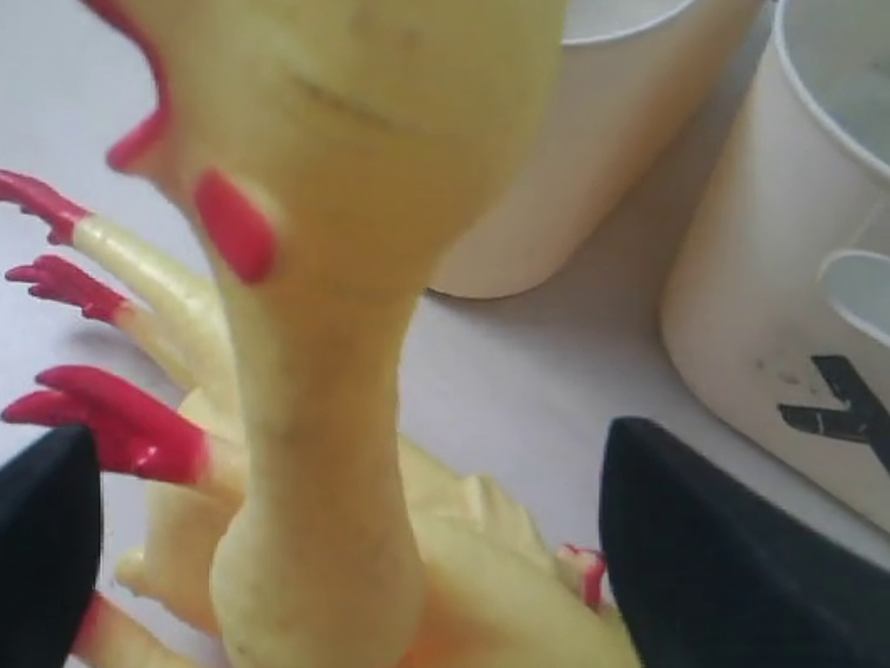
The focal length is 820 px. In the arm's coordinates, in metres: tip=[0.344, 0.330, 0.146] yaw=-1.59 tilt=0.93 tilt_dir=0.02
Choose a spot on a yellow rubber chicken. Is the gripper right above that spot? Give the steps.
Yellow rubber chicken: pixel (352, 51)
Spot straight below the gripper: (348, 481)
Offset right in the picture ~ 0.003 m
Offset up in the picture ~ 0.020 m
Picture right, in the arm's axes = (cos(yaw), sin(yaw)) = (cos(-1.59), sin(-1.59)) = (-0.019, -1.000)
Picture up, in the arm's axes = (-sin(yaw), cos(yaw)) = (1.000, -0.019)
Move = offset right * picture right + offset up * picture up = 0.003 * (-0.019, -1.000) + 0.020 * (1.000, -0.019) = (0.020, -0.003) m
New position = tip + move = (0.344, 0.330) + (0.020, -0.003) = (0.364, 0.327) m
Distance to move = sqrt(0.020**2 + (-0.003)**2) = 0.02022 m
Lined up (within 0.02 m)? 0.02022 >= 0.02, so no
